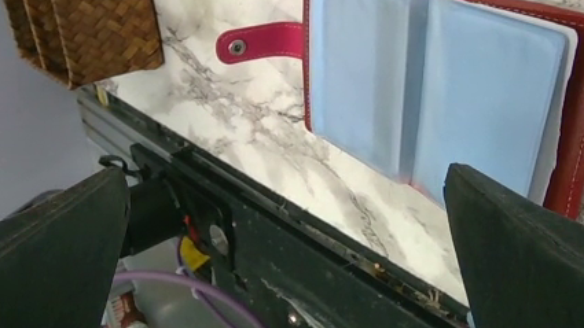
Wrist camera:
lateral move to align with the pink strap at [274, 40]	0.5 in left
